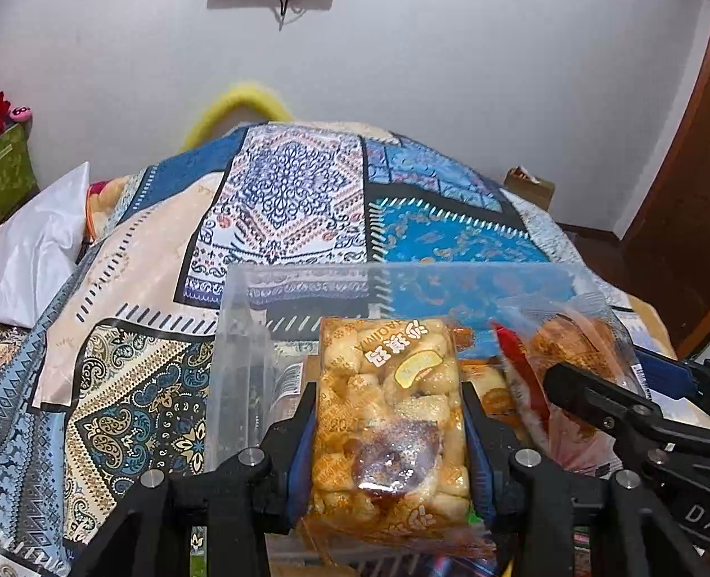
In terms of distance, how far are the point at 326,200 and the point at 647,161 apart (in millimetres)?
2091

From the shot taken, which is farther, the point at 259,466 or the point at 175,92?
the point at 175,92

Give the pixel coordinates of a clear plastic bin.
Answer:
[301, 283]

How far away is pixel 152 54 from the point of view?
82.7cm

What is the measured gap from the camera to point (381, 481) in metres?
0.083

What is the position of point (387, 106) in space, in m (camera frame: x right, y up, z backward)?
(0.103, 0.668, -1.139)

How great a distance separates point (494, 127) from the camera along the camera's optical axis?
4.054ft

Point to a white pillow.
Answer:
[26, 261]

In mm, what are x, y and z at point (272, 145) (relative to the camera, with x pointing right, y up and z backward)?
(-108, 181, -406)

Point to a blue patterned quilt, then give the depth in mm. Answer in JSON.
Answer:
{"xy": [290, 210], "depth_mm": 353}

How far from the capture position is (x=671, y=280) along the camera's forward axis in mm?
1302

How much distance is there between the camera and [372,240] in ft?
1.075

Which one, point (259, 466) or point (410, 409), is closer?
point (259, 466)

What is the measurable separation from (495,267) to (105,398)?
30.3 cm

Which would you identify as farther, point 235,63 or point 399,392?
point 235,63

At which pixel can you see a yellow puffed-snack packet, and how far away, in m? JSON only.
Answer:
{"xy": [389, 419], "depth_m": 0.094}

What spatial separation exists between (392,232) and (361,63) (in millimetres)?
988

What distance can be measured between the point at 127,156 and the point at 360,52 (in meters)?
0.941

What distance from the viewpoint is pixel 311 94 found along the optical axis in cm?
107.3

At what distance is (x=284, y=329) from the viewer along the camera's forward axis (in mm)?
261

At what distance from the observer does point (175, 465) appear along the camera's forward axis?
179 millimetres
